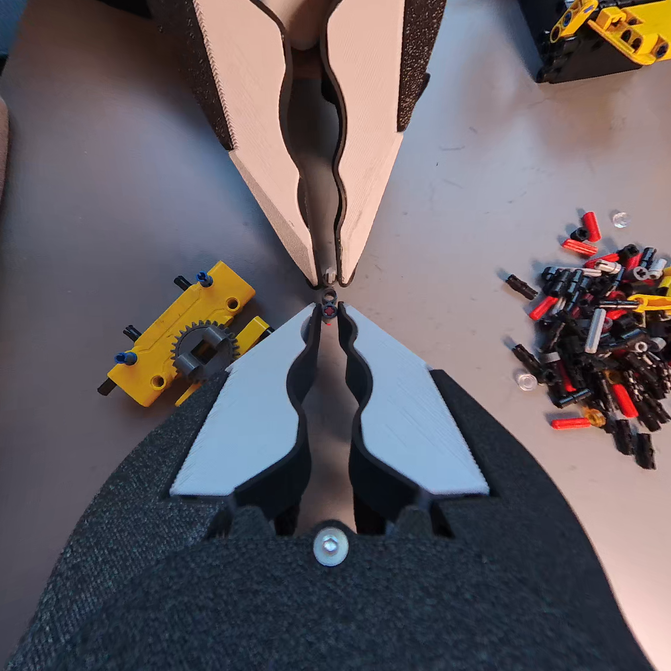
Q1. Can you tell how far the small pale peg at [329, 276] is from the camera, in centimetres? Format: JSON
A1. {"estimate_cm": 15.3}

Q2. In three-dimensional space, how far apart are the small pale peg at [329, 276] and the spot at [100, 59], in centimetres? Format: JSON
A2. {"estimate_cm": 20.3}

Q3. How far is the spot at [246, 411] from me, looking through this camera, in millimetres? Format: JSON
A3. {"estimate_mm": 81}

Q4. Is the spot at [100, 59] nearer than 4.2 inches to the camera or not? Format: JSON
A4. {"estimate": false}

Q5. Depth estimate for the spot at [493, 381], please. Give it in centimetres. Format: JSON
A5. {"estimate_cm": 15.9}

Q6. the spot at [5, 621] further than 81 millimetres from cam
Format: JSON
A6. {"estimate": true}

